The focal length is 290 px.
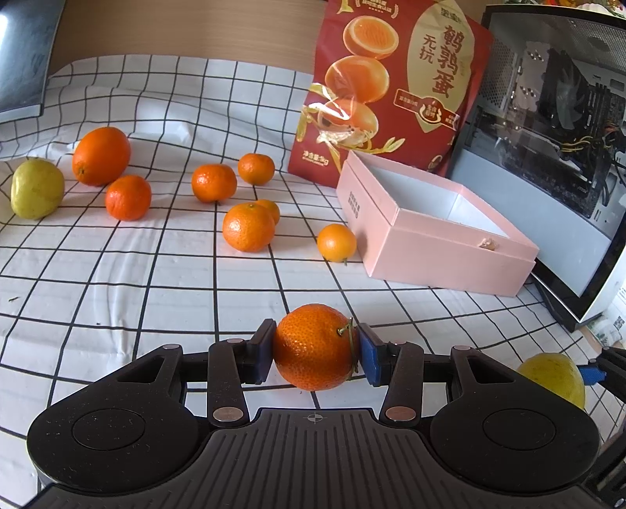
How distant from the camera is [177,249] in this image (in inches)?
8.50

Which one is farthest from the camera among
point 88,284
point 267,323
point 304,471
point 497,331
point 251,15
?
point 251,15

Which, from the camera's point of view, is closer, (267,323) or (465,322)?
(267,323)

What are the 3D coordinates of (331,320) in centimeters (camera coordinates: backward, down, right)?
(-12.8, 2.7, 0.8)

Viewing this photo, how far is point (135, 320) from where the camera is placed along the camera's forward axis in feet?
0.487

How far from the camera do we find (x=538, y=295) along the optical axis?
31.2 centimetres

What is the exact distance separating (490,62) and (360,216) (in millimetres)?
401

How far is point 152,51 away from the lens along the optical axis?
1.027ft

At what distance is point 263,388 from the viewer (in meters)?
0.139

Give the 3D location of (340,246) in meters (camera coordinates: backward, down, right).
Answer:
(-0.241, -0.011, 0.023)

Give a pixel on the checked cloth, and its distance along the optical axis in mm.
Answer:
(117,274), 173 mm

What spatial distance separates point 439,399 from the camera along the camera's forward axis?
0.492 ft

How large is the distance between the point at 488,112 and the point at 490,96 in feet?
0.109

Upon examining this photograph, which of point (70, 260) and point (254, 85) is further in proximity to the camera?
point (254, 85)

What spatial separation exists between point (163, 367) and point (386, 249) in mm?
192

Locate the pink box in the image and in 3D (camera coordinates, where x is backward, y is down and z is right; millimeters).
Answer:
(442, 239), at (-231, -16, 110)

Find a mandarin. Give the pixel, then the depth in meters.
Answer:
(314,347), 0.119 meters

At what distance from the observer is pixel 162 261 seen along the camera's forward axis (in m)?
0.199

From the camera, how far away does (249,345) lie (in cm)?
10.3

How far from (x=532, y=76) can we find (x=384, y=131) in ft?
0.870
